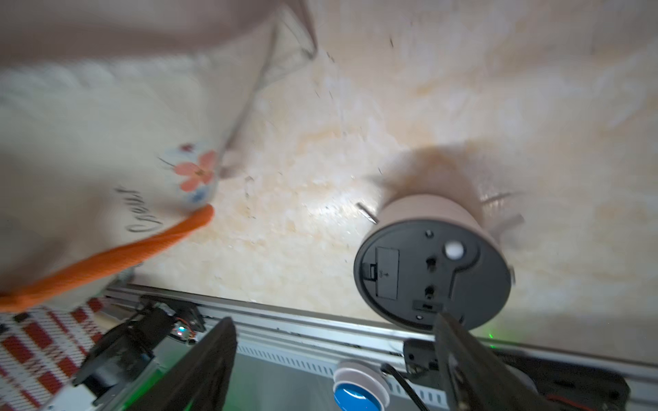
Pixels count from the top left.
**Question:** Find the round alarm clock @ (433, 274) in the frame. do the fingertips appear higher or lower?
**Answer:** Lower.

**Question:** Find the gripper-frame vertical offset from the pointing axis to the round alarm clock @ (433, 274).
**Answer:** Down 35 mm.

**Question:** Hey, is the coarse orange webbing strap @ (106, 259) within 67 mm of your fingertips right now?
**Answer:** Nope.

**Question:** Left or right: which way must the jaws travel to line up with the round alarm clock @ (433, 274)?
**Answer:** right

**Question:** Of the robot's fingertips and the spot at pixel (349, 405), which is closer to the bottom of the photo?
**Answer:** The spot at pixel (349, 405).

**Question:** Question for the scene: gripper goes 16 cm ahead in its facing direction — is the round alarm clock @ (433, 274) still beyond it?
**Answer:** Nope.

